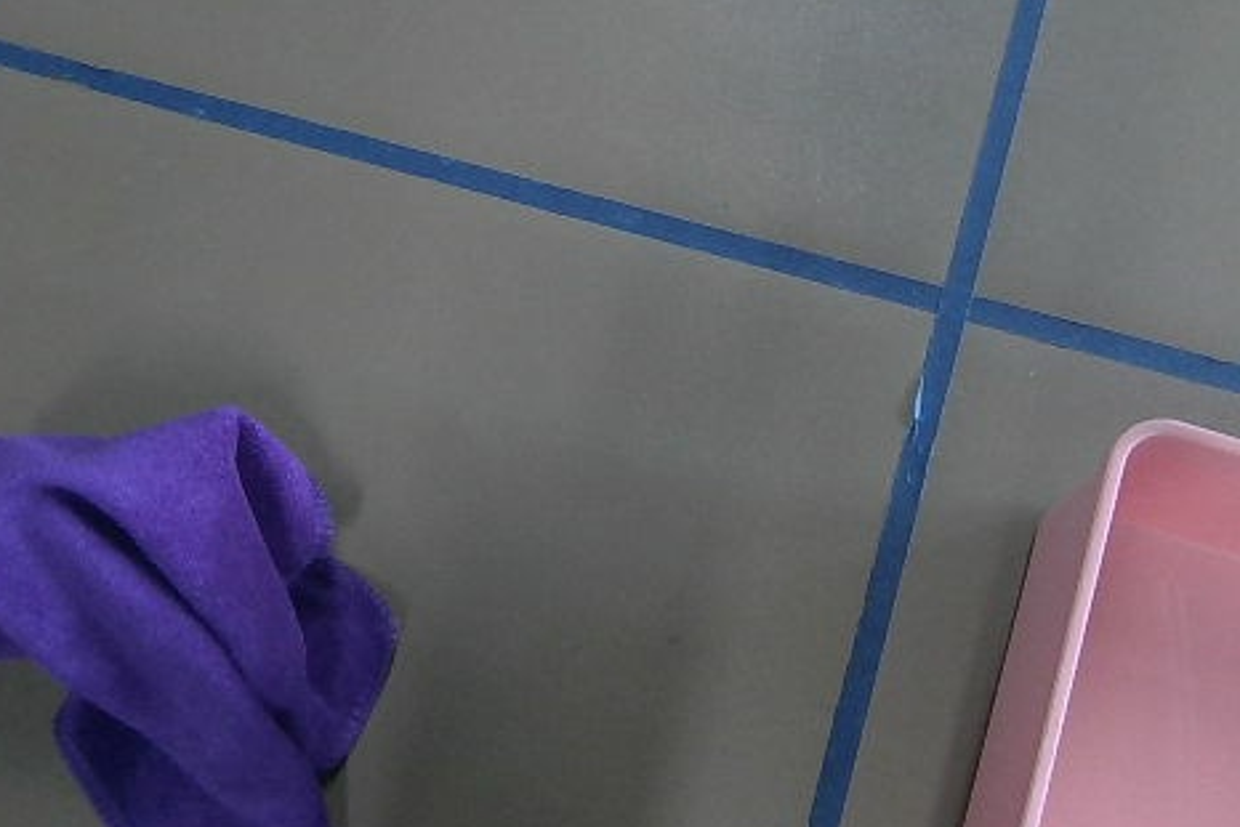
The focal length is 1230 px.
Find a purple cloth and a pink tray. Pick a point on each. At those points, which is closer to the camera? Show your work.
Purple cloth: pixel (145, 644), depth ≈ 35.2 cm
Pink tray: pixel (1233, 724), depth ≈ 39.4 cm
Depths: 35.2 < 39.4
Answer: purple cloth
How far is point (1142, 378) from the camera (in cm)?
42.5
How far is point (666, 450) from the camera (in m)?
0.429
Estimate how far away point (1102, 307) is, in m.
0.432
